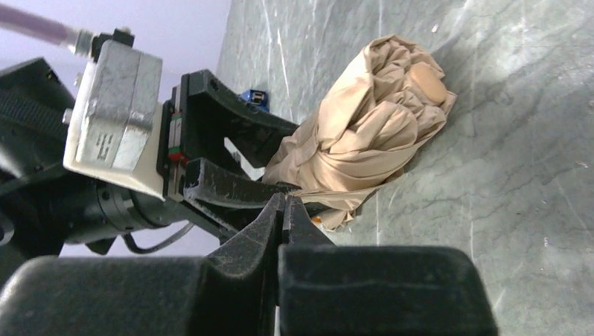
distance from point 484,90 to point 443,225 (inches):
3
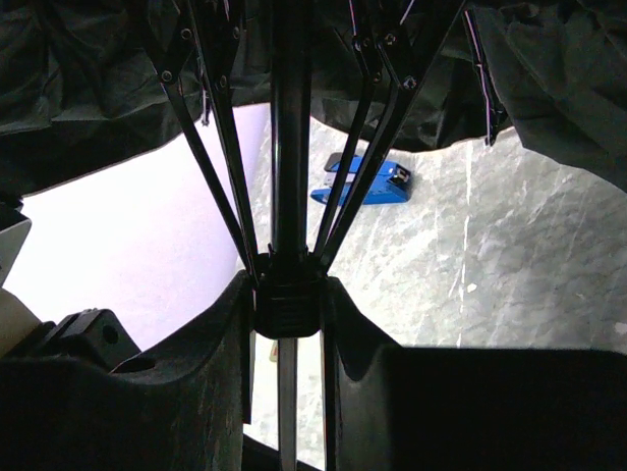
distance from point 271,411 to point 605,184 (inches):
18
